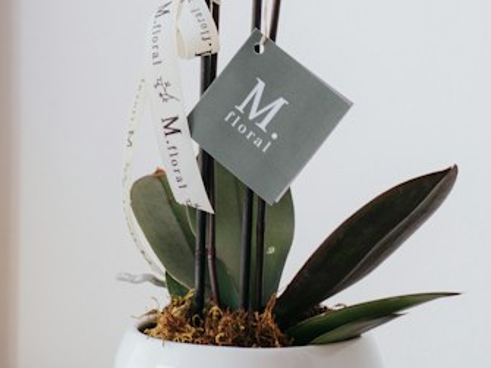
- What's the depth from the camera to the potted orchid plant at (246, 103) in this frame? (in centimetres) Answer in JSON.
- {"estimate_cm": 178.5}
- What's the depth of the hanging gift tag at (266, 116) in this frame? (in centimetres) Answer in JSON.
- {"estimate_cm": 178.0}
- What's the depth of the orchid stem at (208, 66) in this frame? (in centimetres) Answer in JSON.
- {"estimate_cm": 184.2}
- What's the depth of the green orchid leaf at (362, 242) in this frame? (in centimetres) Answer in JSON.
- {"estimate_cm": 179.2}
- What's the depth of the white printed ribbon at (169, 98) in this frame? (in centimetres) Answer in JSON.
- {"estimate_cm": 181.7}
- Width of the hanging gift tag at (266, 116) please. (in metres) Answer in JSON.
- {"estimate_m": 0.068}
